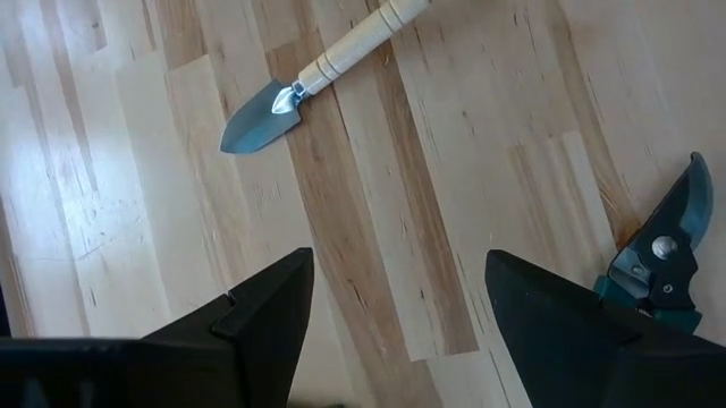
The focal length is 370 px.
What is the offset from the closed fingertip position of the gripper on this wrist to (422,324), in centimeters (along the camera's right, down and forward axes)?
(2.6, 5.6, 12.5)

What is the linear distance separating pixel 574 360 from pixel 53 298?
411mm

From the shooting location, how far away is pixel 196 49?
0.280m

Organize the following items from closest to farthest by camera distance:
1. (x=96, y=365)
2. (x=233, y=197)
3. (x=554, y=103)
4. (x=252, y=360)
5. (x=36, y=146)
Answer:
(x=96, y=365)
(x=252, y=360)
(x=554, y=103)
(x=233, y=197)
(x=36, y=146)

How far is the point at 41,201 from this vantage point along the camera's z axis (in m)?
0.328

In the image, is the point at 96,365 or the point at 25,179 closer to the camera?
the point at 96,365

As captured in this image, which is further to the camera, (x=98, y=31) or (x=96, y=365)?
(x=98, y=31)

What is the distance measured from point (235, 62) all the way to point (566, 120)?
0.228 meters

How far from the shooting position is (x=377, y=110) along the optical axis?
0.241 meters

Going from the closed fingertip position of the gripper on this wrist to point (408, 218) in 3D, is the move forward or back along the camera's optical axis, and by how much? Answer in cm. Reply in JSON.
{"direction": "forward", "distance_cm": 12.7}

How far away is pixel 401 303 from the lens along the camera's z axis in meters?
0.238

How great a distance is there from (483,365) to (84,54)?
1.304 ft

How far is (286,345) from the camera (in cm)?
8.9

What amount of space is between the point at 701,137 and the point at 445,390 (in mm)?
202

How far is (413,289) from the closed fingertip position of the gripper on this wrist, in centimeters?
13.2

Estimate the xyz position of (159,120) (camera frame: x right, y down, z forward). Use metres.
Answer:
(-0.164, -0.069, 0.290)

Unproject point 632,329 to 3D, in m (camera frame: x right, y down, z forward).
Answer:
(0.045, 0.021, 0.061)

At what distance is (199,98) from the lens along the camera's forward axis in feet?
0.917

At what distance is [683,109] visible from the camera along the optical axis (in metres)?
0.194

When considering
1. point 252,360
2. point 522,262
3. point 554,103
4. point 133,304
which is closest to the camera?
point 252,360

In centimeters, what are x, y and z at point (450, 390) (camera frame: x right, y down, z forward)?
(5.4, 11.5, 22.9)

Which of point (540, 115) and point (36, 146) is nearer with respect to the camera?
point (540, 115)

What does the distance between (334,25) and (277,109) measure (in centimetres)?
6.9

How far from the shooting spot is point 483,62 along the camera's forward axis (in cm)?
22.2

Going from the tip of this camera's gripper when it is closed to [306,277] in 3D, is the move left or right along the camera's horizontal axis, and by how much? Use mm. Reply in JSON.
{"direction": "left", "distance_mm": 27}

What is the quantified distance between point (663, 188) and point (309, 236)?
21.1 cm

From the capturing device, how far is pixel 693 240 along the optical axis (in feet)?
0.608
